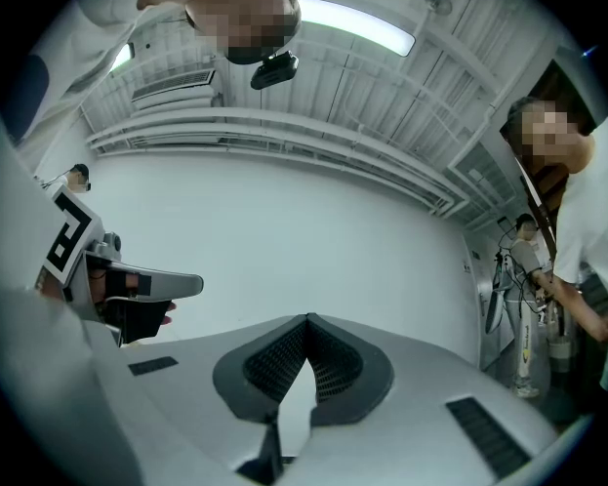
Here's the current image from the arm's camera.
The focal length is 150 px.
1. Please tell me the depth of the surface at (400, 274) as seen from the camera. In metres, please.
1.118
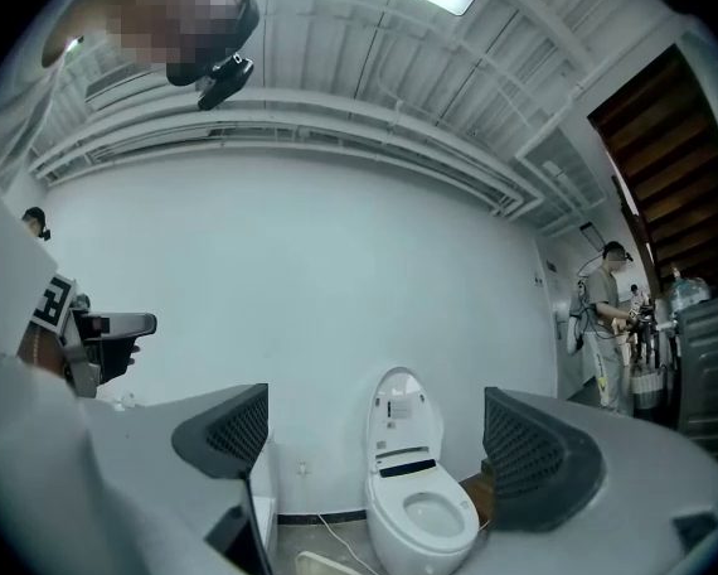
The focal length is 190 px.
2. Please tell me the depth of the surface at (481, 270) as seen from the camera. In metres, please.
1.423
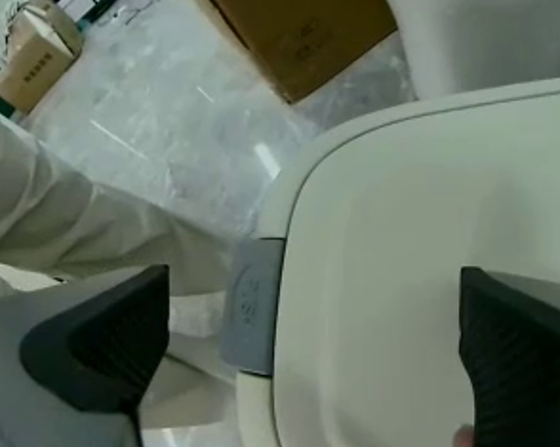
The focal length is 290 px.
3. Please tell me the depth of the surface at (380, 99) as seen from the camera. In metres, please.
0.567
